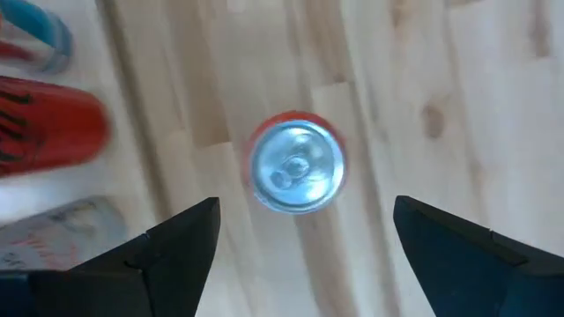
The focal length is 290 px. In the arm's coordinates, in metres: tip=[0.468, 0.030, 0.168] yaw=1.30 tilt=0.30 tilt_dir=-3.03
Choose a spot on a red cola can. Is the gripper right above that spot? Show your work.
Red cola can: at (54, 126)
Going straight down, the gripper lands at: (315, 167)
Gap right in the image ≈ -0.163 m
Gap up in the image ≈ 0.036 m
Image right, in the arm's axes = (cos(yaw), sin(yaw)) = (cos(1.30), sin(1.30)) = (0.267, 0.964)
Image up, in the arm's axes = (-sin(yaw), cos(yaw)) = (-0.964, 0.267)
Move = gap right × image right + gap up × image up = -0.163 × (0.267, 0.964) + 0.036 × (-0.964, 0.267) = (-0.078, -0.148) m
Target = tip + move = (0.468, 0.030) + (-0.078, -0.148) = (0.390, -0.118) m
Length of the move = √((-0.078)² + (-0.148)²) = 0.167 m
Lined up (within 0.02 m)? 0.167 ≥ 0.02, so no
